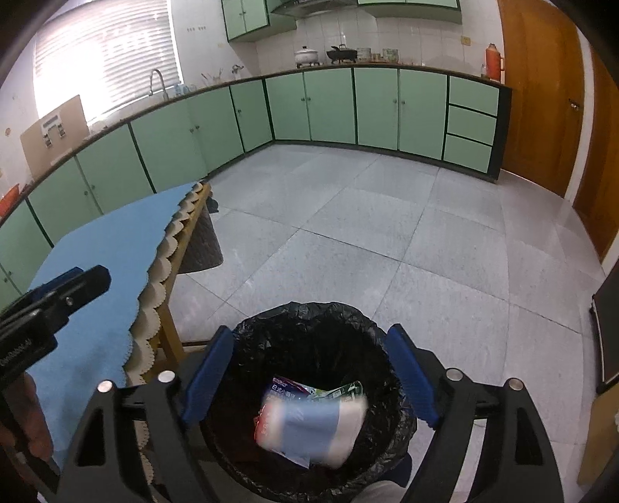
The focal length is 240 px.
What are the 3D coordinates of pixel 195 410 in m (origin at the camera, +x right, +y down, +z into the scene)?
(-0.039, 0.050, 0.062)

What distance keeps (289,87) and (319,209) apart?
143.7 centimetres

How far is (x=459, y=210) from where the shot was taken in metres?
1.11

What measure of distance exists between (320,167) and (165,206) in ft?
4.82

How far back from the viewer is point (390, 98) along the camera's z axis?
1.38 m

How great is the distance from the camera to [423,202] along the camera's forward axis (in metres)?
1.18

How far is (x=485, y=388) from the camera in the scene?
0.203ft

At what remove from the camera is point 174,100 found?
1211 millimetres

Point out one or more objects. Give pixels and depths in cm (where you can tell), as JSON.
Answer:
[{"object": "bin", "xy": [310, 329], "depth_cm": 41.0}, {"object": "blue-and-white cup", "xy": [313, 433]}]

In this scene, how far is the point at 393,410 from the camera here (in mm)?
287

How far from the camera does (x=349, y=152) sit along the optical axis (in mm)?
1826

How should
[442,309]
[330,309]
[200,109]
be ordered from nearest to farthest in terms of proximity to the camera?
[330,309], [442,309], [200,109]

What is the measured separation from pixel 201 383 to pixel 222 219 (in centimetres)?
133.5

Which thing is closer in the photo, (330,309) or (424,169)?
(330,309)

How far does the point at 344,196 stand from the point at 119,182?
1500 millimetres

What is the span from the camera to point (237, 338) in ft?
1.29

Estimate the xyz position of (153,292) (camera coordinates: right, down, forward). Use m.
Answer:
(-0.165, 0.030, 0.210)

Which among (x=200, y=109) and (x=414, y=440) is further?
(x=200, y=109)
